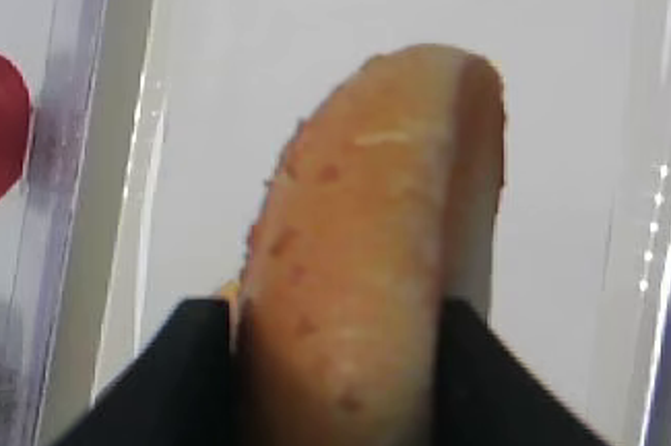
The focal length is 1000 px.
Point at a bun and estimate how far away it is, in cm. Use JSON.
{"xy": [382, 201], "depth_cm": 10.8}
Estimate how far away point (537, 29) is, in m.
0.39
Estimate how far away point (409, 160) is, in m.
0.11
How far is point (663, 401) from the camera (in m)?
0.37
